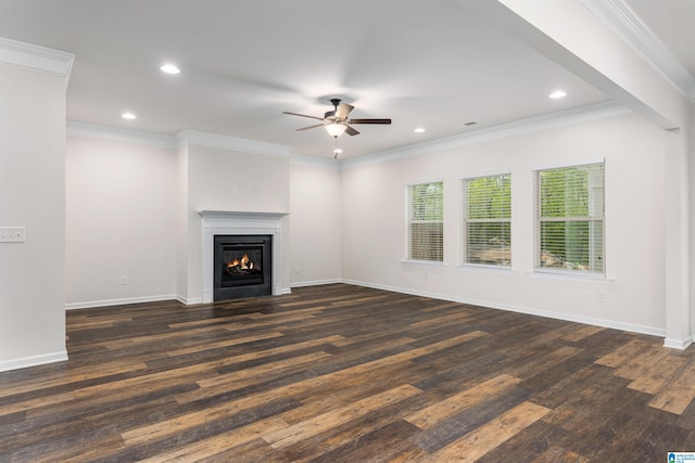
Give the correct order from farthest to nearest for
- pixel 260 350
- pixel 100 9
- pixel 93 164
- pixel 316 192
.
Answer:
1. pixel 316 192
2. pixel 93 164
3. pixel 260 350
4. pixel 100 9

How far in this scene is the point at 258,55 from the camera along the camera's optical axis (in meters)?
3.59

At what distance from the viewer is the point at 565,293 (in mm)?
5230

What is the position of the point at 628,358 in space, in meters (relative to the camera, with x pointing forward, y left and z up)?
(3.70, -2.62, -1.19)

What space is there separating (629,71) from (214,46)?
3.40 metres

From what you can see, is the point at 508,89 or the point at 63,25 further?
the point at 508,89

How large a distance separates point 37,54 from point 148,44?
1007mm

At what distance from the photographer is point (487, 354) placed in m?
3.80

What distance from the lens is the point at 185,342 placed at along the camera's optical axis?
419 centimetres

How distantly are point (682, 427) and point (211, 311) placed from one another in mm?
5206

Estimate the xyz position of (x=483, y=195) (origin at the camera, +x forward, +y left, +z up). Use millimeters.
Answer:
(6250, -2145, 564)

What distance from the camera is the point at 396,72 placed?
3.93 m

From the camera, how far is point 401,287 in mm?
7520

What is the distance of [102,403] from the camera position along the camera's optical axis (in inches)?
107

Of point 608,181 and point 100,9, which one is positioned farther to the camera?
point 608,181

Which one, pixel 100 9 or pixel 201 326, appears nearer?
pixel 100 9

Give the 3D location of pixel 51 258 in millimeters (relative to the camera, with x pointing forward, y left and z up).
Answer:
(3545, 2642, -242)

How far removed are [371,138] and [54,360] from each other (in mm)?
5114

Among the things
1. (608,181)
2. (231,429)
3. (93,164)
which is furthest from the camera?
(93,164)

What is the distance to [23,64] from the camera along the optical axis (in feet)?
11.2

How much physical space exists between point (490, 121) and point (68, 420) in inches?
223

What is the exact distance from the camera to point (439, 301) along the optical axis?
6504 millimetres

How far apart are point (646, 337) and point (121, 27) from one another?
5.92m
